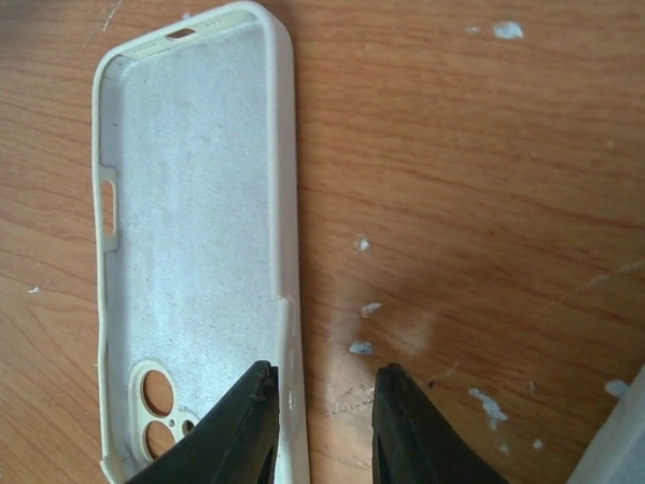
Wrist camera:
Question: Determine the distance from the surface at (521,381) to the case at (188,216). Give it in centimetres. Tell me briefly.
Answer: ~10.4 cm

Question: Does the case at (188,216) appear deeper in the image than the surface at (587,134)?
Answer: Yep.

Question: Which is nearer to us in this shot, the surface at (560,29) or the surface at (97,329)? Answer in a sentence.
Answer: The surface at (560,29) is in front.

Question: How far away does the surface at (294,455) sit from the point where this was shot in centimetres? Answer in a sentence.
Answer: Its depth is about 11.7 cm.

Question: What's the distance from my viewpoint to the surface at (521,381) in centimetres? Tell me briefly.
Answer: About 9.3 cm from the camera.

